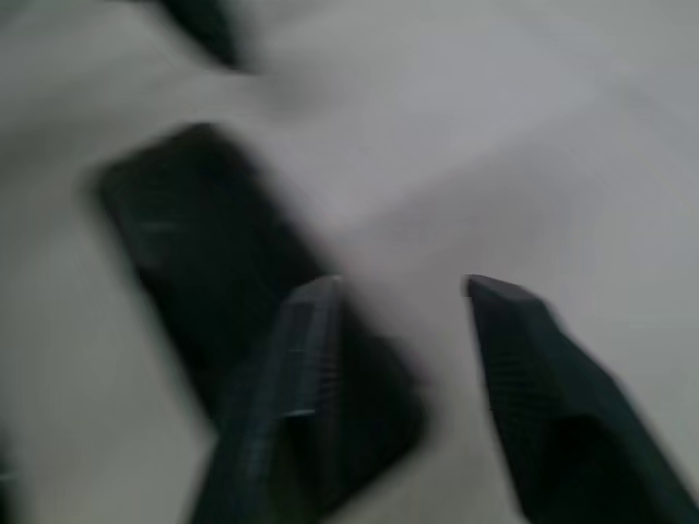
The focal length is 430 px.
The spot at x=478, y=340 is at a depth of 0.089 m.
The spot at x=518, y=290 is at a depth of 0.085 m.
In this image, the depth of the spot at x=521, y=474 is roughly 0.069 m.
